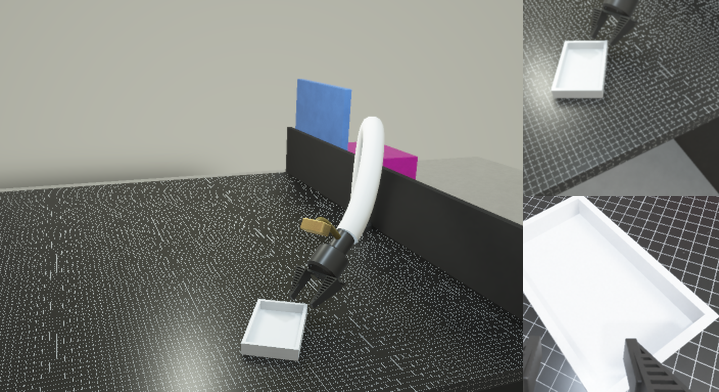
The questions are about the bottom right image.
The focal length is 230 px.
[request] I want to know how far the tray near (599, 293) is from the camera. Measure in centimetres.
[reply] ~20.1 cm.
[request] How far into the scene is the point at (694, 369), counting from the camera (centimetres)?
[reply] ~18.2 cm.
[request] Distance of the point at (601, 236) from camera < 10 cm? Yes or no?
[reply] No.
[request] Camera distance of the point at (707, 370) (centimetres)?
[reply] ~18.3 cm.
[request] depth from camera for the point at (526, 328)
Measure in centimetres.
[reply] ~18.1 cm.
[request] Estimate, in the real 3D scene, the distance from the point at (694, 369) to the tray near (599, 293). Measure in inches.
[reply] ~3.7 in.
